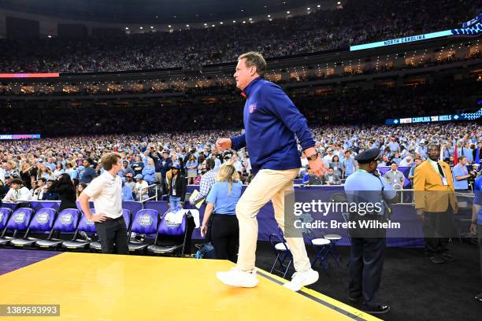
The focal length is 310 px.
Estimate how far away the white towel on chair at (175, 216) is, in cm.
548.0
